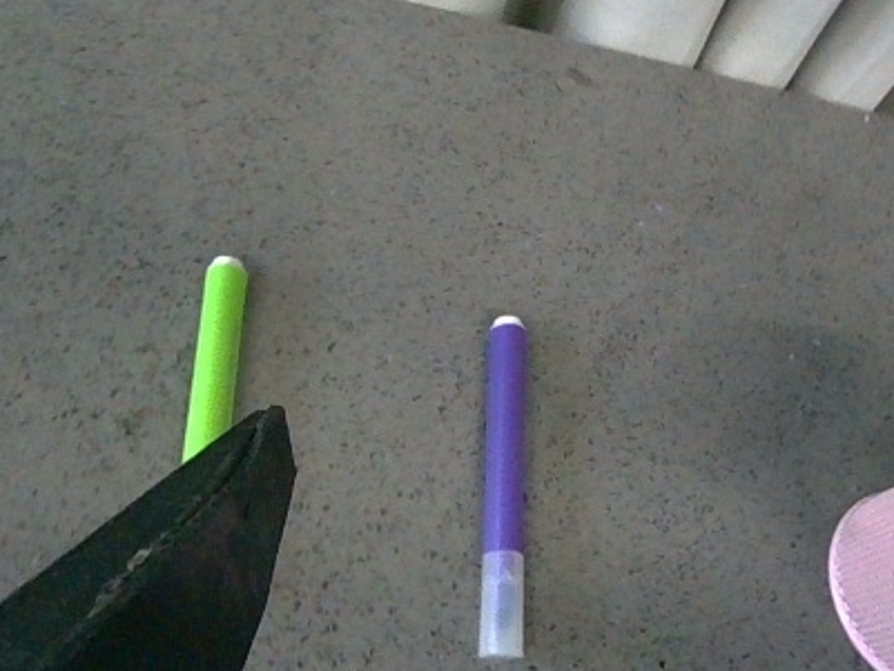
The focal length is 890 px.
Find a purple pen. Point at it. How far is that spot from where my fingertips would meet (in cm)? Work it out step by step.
Where the fingertips would meet: at (639, 447), depth ≈ 10.2 cm
Purple pen: at (500, 620), depth ≈ 31.3 cm
Forward = object depth - fingertip depth = 31.3 - 10.2 = 21.1 cm
Right of the fingertips ≈ -3.0 cm
Down from the fingertips ≈ 10.6 cm
Straight-line distance = √(forward² + right² + down²) = √(21.1² + (-3.0)² + 10.6²) = 23.8 cm
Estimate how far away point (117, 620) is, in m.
0.067
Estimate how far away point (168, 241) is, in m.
0.369
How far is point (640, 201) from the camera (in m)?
0.446
